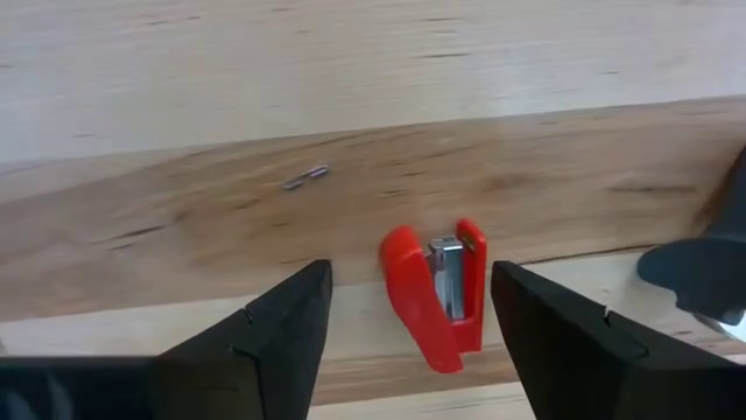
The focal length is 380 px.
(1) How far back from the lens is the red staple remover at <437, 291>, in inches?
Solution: 3.7
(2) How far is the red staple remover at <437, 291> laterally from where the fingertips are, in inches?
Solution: right by 0.2
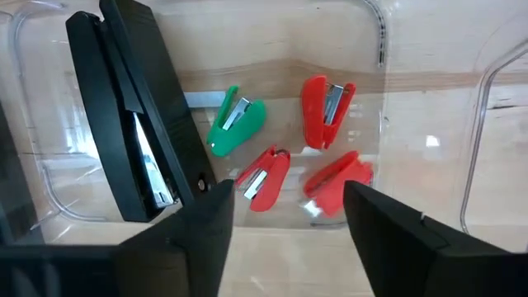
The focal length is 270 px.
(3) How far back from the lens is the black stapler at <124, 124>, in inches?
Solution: 5.6
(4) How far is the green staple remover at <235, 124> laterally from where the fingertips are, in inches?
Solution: left by 1.1
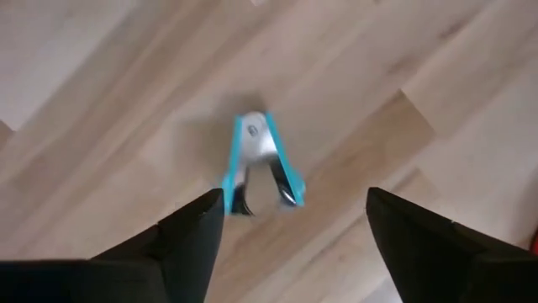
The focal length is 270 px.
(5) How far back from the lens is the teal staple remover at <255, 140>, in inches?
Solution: 5.7
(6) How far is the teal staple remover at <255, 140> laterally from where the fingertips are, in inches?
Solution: left by 0.8
